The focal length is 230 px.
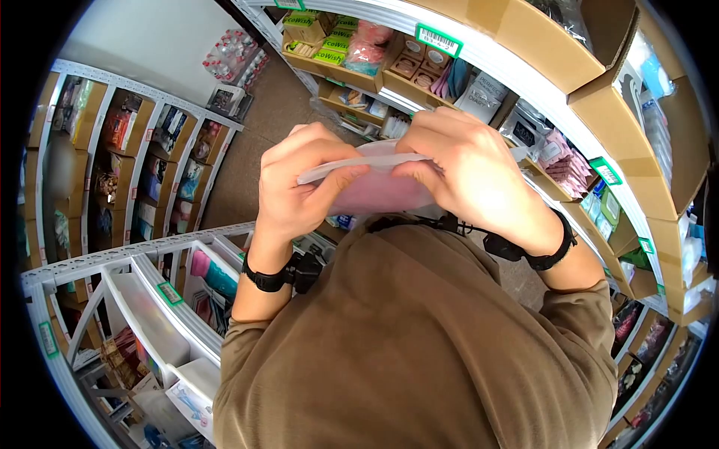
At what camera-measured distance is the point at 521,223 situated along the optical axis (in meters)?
0.17

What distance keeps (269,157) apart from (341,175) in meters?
0.07

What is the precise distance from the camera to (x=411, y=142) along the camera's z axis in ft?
0.58

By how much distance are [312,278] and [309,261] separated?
0.88 inches

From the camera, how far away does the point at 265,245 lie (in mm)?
226

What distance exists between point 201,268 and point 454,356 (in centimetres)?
74.5

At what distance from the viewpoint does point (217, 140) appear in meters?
1.33

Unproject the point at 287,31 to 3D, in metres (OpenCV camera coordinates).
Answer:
(-0.234, -0.529, 0.447)

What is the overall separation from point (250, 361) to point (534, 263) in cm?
33.6

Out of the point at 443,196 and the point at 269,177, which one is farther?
the point at 443,196

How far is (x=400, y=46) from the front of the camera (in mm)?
469

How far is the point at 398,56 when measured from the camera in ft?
1.61

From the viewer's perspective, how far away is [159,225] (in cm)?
107.0

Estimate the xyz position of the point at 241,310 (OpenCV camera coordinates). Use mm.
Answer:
(-201, 137, 296)

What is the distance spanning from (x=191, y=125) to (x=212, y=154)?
365 millimetres

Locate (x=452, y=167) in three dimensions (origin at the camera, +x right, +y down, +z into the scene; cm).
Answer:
(5.8, -3.9, 15.7)

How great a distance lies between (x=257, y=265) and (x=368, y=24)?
50.9 centimetres

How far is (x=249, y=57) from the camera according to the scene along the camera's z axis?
4.100ft

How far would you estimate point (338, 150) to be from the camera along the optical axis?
18.0 centimetres
